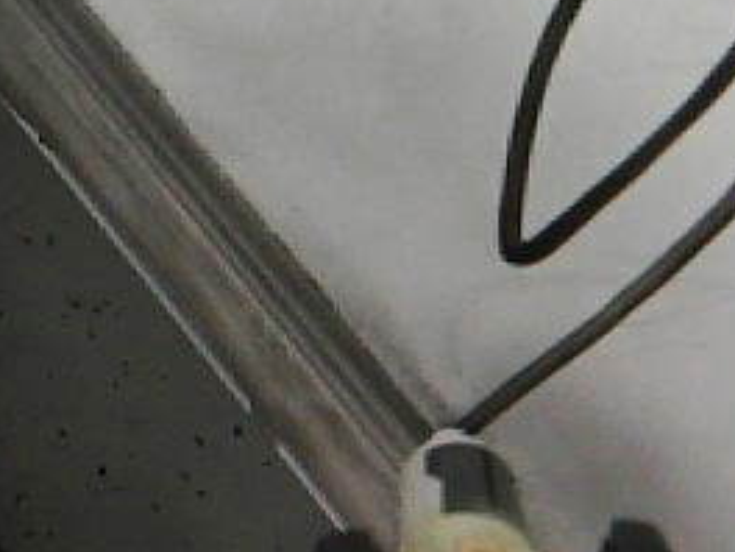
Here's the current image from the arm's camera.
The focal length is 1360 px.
[request] From where the camera sits, does point (569, 34) lie nearer than point (107, 146)?
[1] No
[2] Yes
[reply] 2
[request] Determine whether point (686, 190) is positioned at a distance of less than 0.26m from the camera.
[1] No
[2] Yes
[reply] 2
[request] How far is point (307, 227) located from point (686, 190)?
[1] 0.105m
[2] 0.058m
[reply] 2
